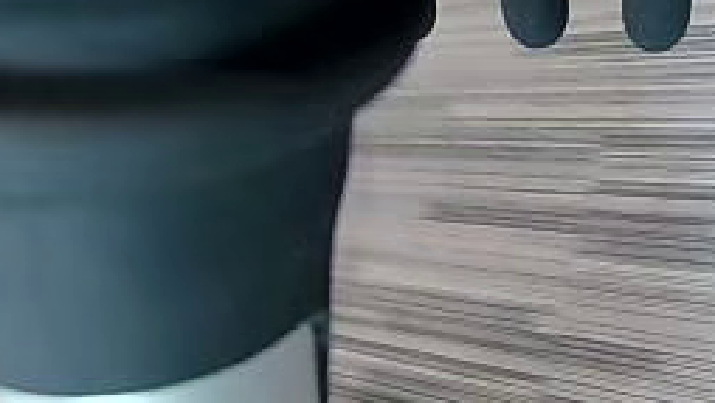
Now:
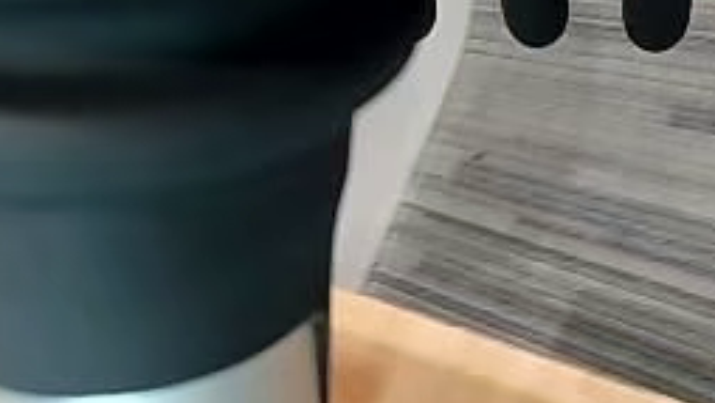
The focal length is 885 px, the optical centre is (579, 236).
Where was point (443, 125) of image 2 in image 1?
hidden
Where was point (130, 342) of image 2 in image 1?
on the gripper
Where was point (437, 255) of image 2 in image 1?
hidden
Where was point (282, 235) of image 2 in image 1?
on the gripper
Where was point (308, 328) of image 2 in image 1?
on the gripper
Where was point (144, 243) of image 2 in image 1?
on the gripper
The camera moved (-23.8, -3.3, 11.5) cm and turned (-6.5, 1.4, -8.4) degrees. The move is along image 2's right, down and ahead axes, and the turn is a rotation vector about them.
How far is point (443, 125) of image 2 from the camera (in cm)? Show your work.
Same point in image 1: hidden, so can't triangulate
Depth ≈ 80.8 cm
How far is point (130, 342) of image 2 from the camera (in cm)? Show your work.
Same point in image 1: it moves with the camera, so can't triangulate
Depth ≈ 5.9 cm
